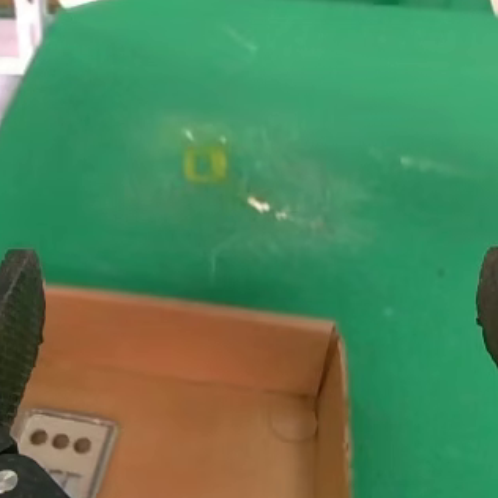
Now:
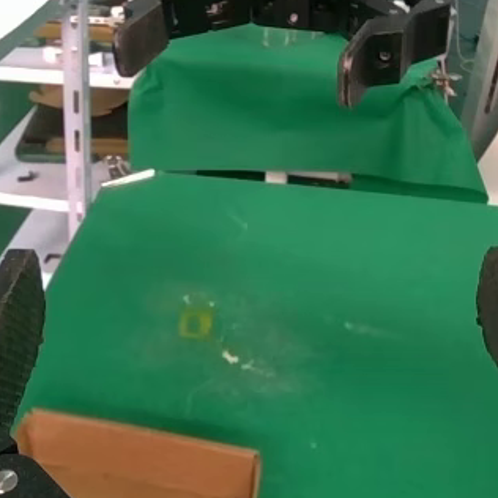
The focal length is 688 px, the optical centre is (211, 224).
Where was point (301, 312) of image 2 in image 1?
[341, 147]
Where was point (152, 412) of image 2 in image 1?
[163, 279]
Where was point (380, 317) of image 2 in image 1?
[442, 149]
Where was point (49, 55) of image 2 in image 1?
out of view
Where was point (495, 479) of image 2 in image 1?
out of view
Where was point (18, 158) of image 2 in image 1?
out of view
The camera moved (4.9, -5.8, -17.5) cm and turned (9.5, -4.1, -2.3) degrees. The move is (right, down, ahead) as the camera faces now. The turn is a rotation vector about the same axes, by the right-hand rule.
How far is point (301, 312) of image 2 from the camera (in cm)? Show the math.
Same point in image 1: (341, 147)
Lens distortion: small
With the camera's turn undone = (341, 147) rotated by (-9.5, 4.1, 2.3) degrees = (393, 267)
Disparity in x = 393 − 301 = 92 px
Pixels from centre = 393 − 211 = 182 px
Depth = (focal length × move right − pixels from centre × move ahead) ÷ disparity = (688 × 4.9 − 182 × (-17.5)) ÷ 92 = (3371.2 − (-3185)) ÷ 92 = 6556.2 ÷ 92 = 71.3 cm
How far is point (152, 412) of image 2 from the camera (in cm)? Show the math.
Same point in image 1: (163, 279)
Lens distortion: small
With the camera's turn undone = (163, 279) rotated by (-9.5, 4.1, 2.3) degrees = (207, 395)
Disparity in x = 207 − 152 = 55 px
Pixels from centre = 207 − 211 = -4 px
Depth = (focal length × move right − pixels from centre × move ahead) ÷ disparity = (688 × 4.9 − (-4) × (-17.5)) ÷ 55 = (3371.2 − 70) ÷ 55 = 3301.2 ÷ 55 = 60.0 cm
